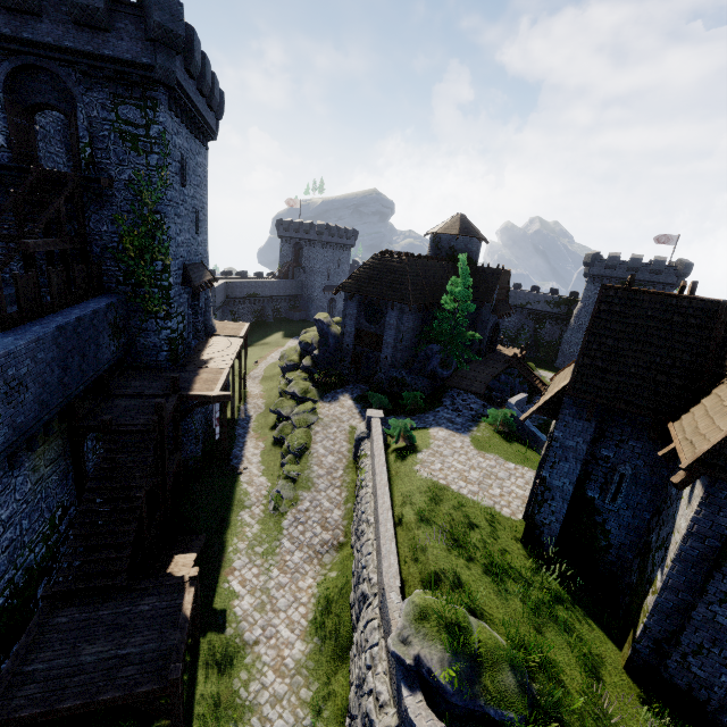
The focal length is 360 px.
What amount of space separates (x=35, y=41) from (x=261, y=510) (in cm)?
2308

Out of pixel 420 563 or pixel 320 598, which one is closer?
pixel 420 563

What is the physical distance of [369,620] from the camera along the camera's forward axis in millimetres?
11023

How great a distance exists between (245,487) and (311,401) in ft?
28.7

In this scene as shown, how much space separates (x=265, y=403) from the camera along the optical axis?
30.8m

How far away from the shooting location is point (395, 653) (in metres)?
8.64

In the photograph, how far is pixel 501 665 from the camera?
8477mm

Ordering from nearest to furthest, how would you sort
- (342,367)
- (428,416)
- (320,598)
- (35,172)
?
(320,598)
(35,172)
(428,416)
(342,367)

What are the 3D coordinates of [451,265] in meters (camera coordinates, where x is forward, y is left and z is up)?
(35.84, -8.68, 9.69)

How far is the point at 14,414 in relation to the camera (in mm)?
10367

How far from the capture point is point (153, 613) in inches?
416

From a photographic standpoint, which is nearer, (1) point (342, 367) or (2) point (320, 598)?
(2) point (320, 598)

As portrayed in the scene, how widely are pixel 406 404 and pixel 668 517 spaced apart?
57.1 ft

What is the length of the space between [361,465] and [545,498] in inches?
373

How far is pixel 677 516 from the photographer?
8.66 m

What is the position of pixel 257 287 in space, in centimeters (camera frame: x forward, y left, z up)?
(5938, 1735, 1234)

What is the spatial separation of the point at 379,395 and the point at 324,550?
11.8 m

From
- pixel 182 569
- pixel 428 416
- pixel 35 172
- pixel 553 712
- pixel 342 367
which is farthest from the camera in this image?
pixel 342 367

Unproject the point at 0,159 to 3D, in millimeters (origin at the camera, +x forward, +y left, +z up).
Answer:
(16344, 16318, 9168)

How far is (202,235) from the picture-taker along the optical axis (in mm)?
25875

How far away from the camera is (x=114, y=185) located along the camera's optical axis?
17.6m

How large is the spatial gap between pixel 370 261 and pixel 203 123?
14.4 metres

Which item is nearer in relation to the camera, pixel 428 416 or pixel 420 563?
pixel 420 563
